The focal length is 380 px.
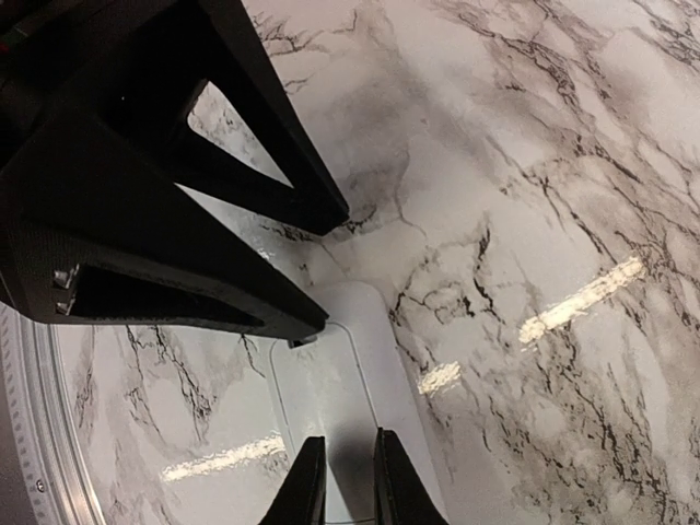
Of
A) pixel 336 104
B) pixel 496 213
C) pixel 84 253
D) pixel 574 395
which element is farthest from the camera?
pixel 336 104

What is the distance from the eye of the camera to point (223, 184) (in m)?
0.115

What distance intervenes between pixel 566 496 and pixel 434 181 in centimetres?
11.7

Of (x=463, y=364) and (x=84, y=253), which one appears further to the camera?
(x=463, y=364)

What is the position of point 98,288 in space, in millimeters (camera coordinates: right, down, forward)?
(-62, 7, 82)

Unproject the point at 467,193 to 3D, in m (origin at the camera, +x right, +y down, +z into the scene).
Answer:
(0.043, -0.023, 0.123)

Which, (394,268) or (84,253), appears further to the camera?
(394,268)

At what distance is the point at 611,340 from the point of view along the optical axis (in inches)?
3.75

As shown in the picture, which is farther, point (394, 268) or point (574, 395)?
point (394, 268)

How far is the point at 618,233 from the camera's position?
10.0cm

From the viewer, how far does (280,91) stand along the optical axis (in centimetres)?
9.3

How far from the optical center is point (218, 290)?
7.1 centimetres

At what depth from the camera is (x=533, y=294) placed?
0.355 feet

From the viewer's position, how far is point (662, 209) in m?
0.095

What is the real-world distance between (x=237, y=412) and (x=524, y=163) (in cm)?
14.2

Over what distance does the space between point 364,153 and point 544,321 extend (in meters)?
0.089

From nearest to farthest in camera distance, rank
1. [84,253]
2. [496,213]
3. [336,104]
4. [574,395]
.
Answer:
1. [84,253]
2. [574,395]
3. [496,213]
4. [336,104]

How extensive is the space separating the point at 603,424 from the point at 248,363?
129mm

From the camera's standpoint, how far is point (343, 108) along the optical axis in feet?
0.490

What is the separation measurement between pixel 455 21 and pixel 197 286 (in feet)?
0.501

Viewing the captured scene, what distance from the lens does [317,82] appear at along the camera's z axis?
158 millimetres

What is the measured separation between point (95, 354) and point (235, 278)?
6.74 inches

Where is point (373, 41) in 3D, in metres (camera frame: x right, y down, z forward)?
(0.015, -0.100, 0.152)
